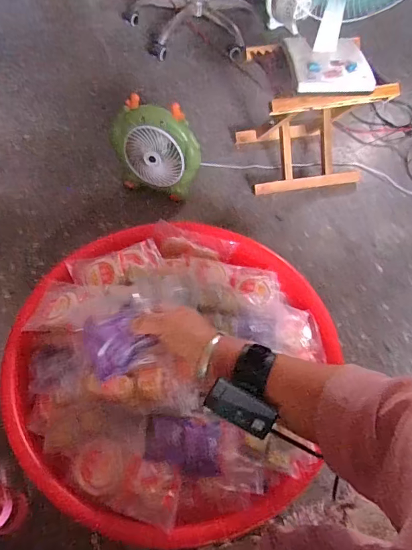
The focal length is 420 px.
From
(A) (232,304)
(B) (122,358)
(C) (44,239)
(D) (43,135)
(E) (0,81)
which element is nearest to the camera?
(B) (122,358)

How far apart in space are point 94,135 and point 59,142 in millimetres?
117

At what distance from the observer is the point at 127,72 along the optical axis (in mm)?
1635

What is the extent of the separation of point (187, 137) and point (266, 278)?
17.92 inches

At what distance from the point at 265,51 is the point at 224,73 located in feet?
1.747

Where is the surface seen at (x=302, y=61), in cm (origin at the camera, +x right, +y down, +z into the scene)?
(23.0, -51.0, 103.6)

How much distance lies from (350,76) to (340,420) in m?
0.904

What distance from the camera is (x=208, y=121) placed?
1459mm

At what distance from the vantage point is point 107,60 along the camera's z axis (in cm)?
165.4

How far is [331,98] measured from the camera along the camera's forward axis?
102.4 cm

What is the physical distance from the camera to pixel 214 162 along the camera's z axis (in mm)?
1313

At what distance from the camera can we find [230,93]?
62.57 inches

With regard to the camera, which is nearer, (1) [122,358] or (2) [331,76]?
(1) [122,358]

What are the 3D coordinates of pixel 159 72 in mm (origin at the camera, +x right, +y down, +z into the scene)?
(-183, -786, 1657)

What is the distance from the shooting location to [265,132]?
1.371m

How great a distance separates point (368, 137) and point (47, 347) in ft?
3.943

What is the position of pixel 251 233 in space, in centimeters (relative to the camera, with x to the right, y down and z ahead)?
(12.3, -11.1, 114.5)

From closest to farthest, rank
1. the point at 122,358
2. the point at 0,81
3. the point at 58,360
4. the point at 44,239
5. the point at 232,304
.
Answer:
the point at 122,358, the point at 58,360, the point at 232,304, the point at 44,239, the point at 0,81

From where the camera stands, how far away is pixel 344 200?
122.7 cm

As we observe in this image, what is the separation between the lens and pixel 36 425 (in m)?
0.675

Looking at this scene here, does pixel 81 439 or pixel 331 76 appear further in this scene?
pixel 331 76

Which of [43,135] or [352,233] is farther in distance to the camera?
[43,135]

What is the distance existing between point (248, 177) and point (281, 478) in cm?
89.3
